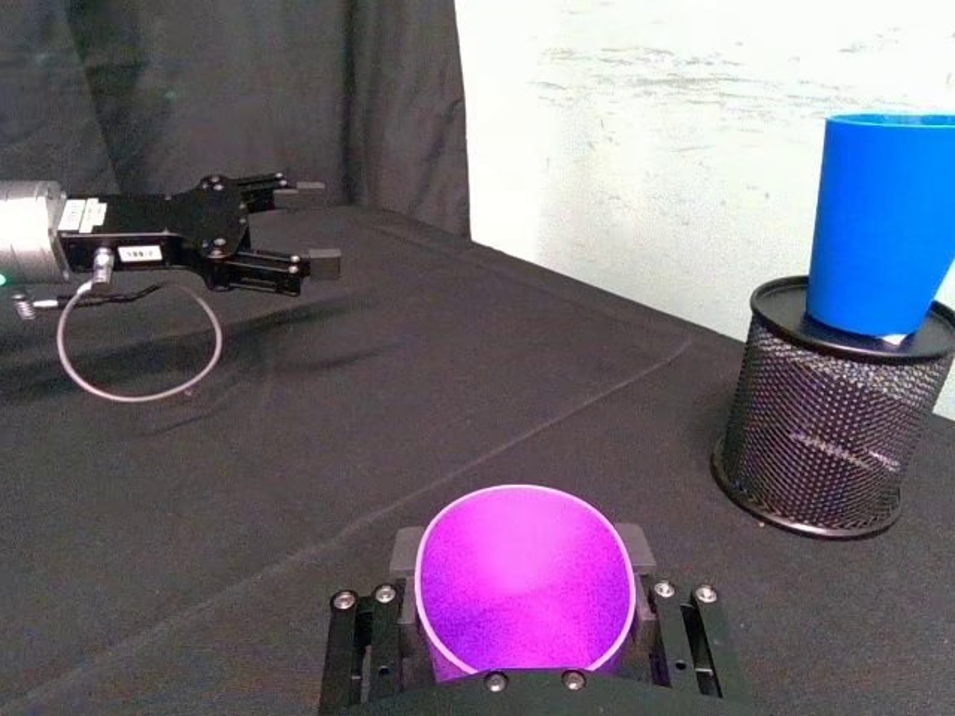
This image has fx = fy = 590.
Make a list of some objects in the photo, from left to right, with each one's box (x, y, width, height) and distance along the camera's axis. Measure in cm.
black mesh basket: [713, 277, 242, 261]; 25.0 cm
blue cup: [807, 113, 148, 224]; 22.3 cm

